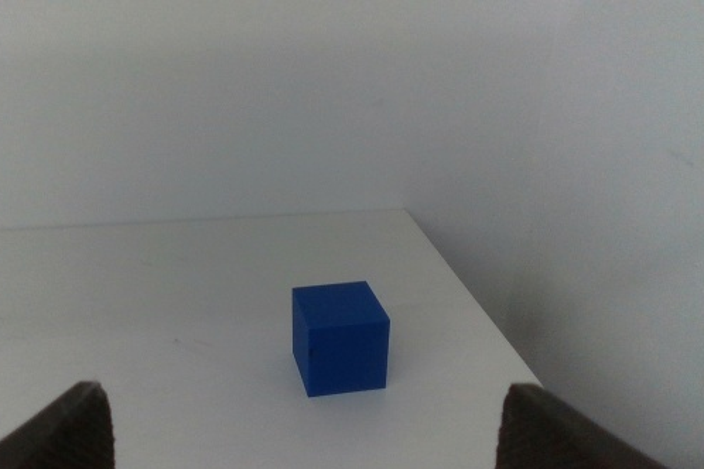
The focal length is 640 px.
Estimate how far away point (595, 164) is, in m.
0.571
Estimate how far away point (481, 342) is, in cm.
45.6
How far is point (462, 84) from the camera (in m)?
0.633
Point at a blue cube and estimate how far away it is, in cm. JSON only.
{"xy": [341, 339], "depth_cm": 38.2}
